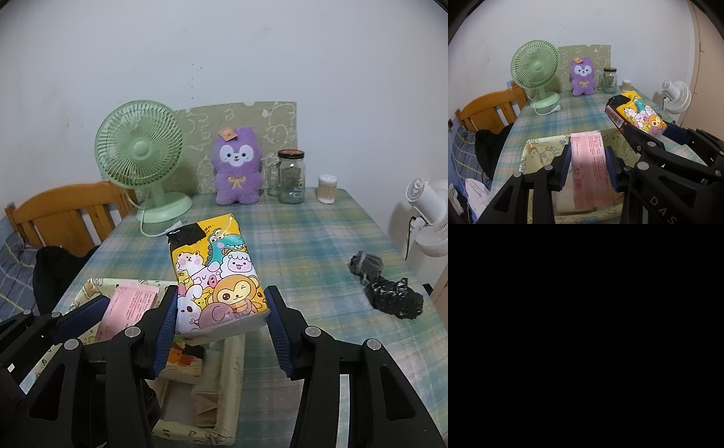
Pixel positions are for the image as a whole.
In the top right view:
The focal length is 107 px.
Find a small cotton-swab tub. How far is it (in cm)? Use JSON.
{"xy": [626, 85], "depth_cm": 56.5}
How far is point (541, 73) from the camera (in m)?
0.370
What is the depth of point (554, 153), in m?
0.213
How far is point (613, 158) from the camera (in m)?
0.090
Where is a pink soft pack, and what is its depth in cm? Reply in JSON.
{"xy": [590, 165], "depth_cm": 10.6}
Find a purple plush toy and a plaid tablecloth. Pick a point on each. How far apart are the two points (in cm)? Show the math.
Purple plush toy: pixel (582, 77), depth ~ 52.0 cm
Plaid tablecloth: pixel (568, 117), depth ~ 41.6 cm
Offset across the image ~ 21.7 cm
Depth offset = 52.0 - 41.6 = 10.4 cm
Distance = sqrt(offset across the image**2 + depth offset**2) = sqrt(21.7**2 + 10.4**2) = 24.1 cm
